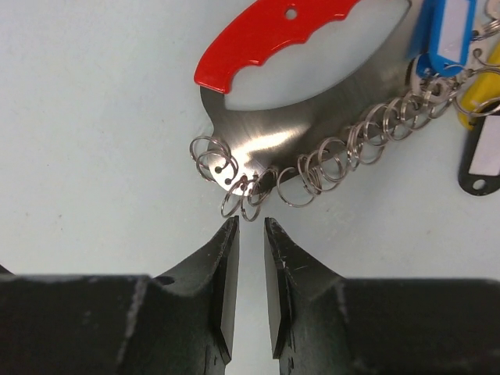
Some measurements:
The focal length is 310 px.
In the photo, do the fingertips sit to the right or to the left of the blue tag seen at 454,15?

Left

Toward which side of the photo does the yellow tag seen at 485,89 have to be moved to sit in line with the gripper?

Left

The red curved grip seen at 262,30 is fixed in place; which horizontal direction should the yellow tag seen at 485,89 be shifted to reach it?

Left

